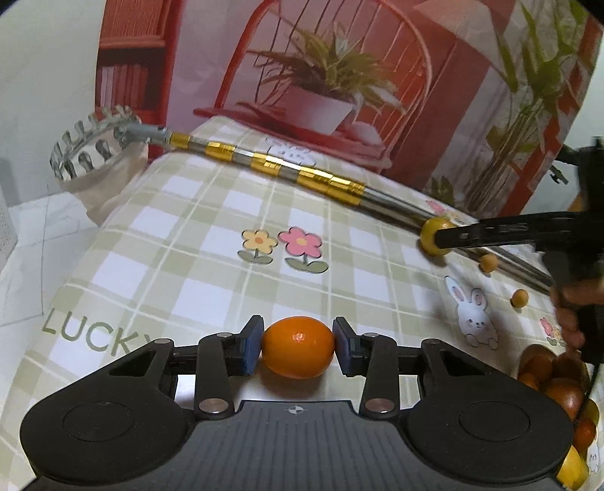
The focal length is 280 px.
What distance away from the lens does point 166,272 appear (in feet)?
0.595

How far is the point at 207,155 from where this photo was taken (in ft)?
0.991

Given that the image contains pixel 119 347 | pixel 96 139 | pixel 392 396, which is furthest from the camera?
pixel 96 139

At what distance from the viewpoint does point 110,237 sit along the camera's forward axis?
0.184m

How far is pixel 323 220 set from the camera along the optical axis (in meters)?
0.282

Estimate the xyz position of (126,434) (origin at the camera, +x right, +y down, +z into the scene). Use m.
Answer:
(-0.037, 0.039, 0.044)

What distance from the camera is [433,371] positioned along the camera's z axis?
0.071 meters

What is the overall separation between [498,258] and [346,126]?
15.42 inches

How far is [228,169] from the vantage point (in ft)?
0.974

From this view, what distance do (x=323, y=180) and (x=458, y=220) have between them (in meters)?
0.266

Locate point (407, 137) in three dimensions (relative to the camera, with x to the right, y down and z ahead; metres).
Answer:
(0.248, -0.259, 0.553)

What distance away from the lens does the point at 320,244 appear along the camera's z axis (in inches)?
9.99

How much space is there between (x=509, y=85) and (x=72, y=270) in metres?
0.815

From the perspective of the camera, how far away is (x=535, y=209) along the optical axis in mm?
877

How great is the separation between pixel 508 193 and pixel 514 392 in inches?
32.09

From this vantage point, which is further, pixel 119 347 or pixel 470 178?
pixel 470 178

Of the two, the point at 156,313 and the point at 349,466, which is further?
the point at 156,313

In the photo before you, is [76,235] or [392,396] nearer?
[392,396]

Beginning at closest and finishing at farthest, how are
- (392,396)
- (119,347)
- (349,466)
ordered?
(349,466)
(392,396)
(119,347)

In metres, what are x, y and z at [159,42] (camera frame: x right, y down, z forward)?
(-0.265, -0.412, 0.383)

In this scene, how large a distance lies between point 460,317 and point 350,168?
269 millimetres

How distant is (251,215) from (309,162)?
0.535 feet

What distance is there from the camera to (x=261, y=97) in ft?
1.633
